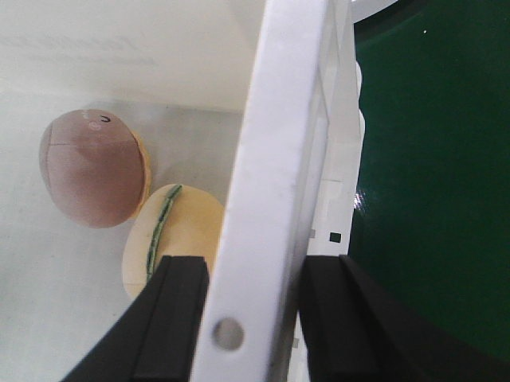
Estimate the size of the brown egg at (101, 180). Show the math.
Physical size ~ 9.0 cm
Endpoints: (68, 113), (122, 221)
Size in the image = sqrt((122 - 68)**2 + (221 - 113)**2) = 121 px
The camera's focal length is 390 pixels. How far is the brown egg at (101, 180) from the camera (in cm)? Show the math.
Depth = focal length * physical size / size in the image = 390 * 9.0 / 121 = 29.0 cm
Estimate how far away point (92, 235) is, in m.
0.345
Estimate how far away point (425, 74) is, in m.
0.350
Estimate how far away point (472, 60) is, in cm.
34.3
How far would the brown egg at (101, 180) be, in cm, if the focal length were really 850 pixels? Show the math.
Depth = focal length * physical size / size in the image = 850 * 9.0 / 121 = 63.2 cm
